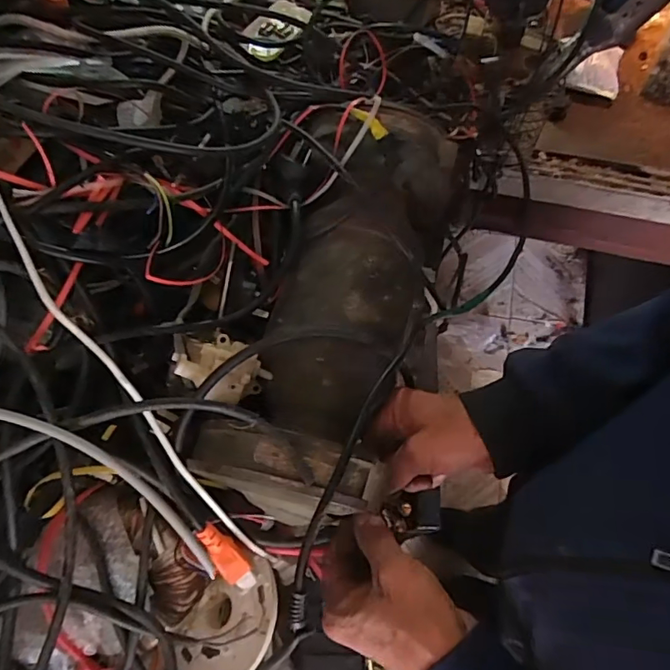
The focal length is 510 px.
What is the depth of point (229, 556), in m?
0.396
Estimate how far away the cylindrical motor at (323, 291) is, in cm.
44.6
